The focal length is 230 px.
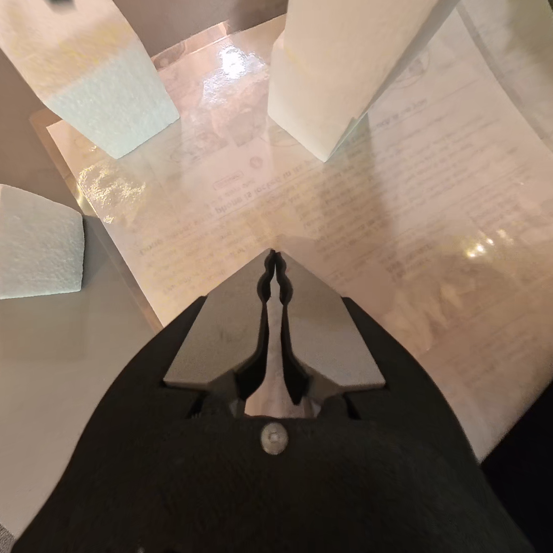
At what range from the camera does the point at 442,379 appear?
143 mm

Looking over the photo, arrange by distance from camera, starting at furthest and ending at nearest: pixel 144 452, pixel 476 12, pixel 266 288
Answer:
pixel 476 12
pixel 266 288
pixel 144 452

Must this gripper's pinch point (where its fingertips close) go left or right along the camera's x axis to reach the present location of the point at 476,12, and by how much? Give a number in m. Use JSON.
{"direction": "right", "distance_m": 0.140}

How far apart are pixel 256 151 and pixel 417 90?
0.117 m

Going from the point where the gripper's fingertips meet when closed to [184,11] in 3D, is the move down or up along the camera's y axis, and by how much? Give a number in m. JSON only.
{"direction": "up", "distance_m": 0.155}

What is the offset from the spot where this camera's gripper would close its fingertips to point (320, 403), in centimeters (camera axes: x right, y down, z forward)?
(1.4, 5.4, -8.1)

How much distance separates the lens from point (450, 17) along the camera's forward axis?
16.0 centimetres

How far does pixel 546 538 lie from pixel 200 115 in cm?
28.8

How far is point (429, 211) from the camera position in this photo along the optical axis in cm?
15.4

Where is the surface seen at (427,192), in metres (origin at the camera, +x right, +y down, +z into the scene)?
(0.101, -0.056, 0.155)

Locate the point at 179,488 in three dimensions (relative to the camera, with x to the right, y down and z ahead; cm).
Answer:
(-1.8, 3.9, 4.3)

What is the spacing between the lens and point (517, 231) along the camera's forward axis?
0.153 m

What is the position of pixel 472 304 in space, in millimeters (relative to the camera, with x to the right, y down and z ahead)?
(125, 18, 148)

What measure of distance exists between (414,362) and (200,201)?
0.464 feet

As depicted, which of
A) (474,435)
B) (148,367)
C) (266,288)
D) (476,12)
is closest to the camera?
(148,367)

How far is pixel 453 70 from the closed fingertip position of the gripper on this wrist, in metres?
0.175

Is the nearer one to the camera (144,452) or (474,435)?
(144,452)

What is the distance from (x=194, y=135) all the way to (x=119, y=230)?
7.7 centimetres

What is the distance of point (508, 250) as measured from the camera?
0.152 meters

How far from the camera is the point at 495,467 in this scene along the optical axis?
0.137 metres

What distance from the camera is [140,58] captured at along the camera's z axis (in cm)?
10.6

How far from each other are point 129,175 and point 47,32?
0.063 metres

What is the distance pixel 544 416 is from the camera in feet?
0.448

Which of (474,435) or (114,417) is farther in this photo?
(474,435)

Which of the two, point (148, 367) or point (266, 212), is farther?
point (266, 212)

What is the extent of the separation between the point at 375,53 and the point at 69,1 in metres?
0.126

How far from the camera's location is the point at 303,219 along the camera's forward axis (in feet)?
0.500
